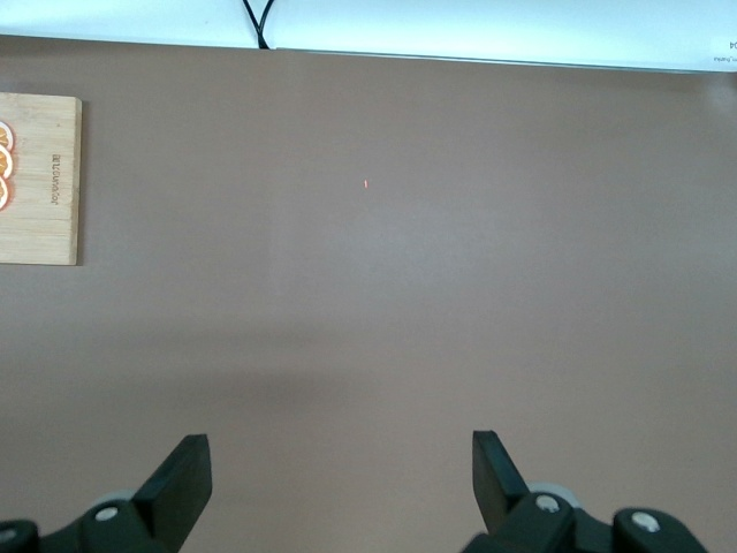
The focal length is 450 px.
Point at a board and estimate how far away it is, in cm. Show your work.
Pixel: (42, 126)
Opposite edges: (40, 96), (40, 263)
Span in the image = 263 - 96 = 167 px
True span: about 23.3 cm
Distance from the camera = focal length * true span / span in the image = 450 * 23.3 / 167 = 62.8 cm
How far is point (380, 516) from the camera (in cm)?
65.9
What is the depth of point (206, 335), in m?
0.645
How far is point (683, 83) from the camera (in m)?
0.685
